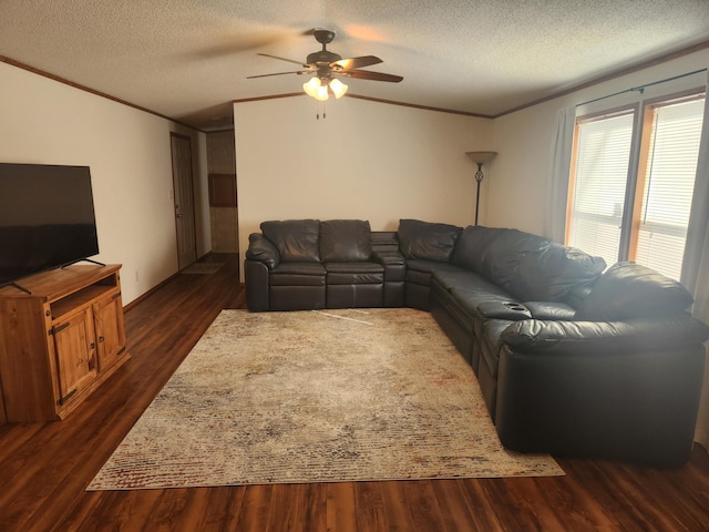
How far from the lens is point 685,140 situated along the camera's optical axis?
9.34 feet

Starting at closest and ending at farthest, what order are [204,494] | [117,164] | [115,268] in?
[204,494] → [115,268] → [117,164]

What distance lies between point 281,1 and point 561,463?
3.03 meters

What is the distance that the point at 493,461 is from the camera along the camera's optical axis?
2332 millimetres

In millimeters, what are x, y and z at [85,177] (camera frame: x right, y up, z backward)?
(-2059, 675, -3375)

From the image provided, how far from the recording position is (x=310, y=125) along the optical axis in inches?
227

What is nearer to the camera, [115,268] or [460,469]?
[460,469]

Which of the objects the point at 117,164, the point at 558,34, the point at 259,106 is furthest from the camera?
the point at 259,106

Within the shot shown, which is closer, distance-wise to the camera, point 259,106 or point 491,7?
point 491,7

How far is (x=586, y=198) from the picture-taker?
392 cm

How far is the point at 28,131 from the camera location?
10.7 feet

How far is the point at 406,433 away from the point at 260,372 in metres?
1.28

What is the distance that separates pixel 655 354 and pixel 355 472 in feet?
5.33

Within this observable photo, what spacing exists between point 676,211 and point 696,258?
0.48 metres

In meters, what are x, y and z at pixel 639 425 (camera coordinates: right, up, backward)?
(1.48, -0.83, -2.29)

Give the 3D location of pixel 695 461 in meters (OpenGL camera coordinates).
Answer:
(1.85, -1.06, -2.39)

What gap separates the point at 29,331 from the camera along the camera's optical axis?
255 centimetres

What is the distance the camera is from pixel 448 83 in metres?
4.41

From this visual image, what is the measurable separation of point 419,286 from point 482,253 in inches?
30.8

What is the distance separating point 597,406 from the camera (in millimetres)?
2283

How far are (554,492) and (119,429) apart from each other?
2401mm

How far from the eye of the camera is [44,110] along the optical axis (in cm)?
343
